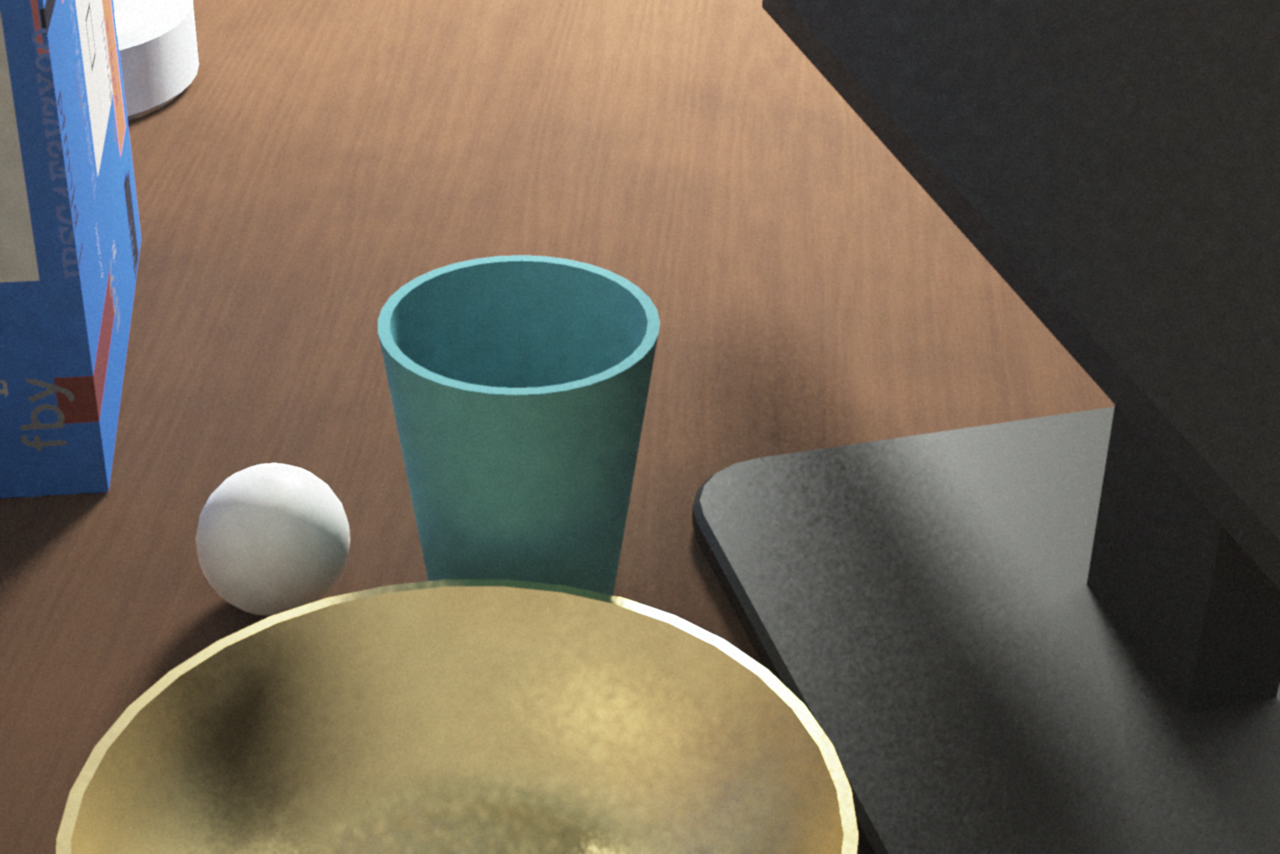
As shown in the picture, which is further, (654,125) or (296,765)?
(654,125)

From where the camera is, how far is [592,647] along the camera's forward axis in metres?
0.53

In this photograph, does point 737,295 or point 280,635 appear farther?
point 737,295

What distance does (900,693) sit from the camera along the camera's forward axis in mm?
542

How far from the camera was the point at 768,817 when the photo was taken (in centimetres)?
48.9

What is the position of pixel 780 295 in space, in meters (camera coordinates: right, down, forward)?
(0.047, -0.044, 0.734)

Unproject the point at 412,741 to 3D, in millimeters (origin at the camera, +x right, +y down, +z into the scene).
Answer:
(-54, 75, 525)

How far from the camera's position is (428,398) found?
1.730 feet

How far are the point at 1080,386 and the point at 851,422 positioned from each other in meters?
0.08

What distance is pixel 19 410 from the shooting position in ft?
2.00

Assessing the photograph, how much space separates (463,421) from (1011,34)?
0.563 ft

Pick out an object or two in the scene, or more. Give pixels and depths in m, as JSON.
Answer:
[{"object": "ball", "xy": [272, 539], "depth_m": 0.556}]

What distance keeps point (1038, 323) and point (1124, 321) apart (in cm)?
20.3

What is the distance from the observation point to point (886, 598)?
1.887 ft

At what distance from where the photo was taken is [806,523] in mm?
604

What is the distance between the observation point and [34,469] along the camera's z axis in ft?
2.03

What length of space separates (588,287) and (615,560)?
0.07m

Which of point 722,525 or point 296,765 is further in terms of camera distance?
point 722,525
